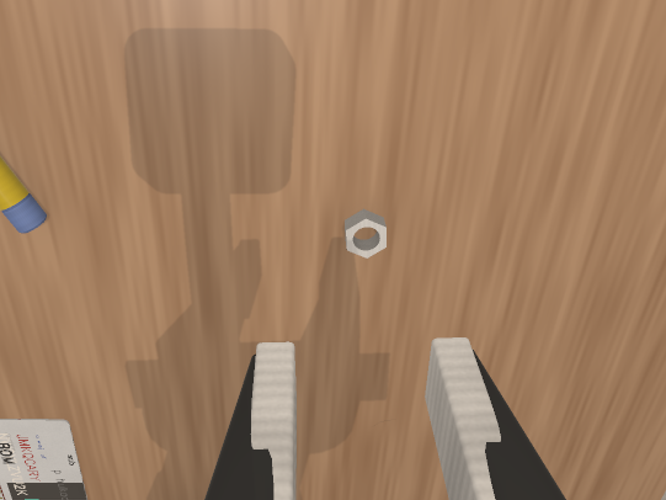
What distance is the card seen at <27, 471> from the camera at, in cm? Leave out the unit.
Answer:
31.0
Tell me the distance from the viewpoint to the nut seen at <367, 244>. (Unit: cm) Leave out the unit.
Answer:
24.5
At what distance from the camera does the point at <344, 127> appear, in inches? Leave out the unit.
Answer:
8.7
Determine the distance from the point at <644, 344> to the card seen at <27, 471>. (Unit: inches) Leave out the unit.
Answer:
12.5
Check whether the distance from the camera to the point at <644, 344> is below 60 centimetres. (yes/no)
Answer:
Yes
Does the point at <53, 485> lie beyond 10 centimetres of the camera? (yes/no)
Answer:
Yes
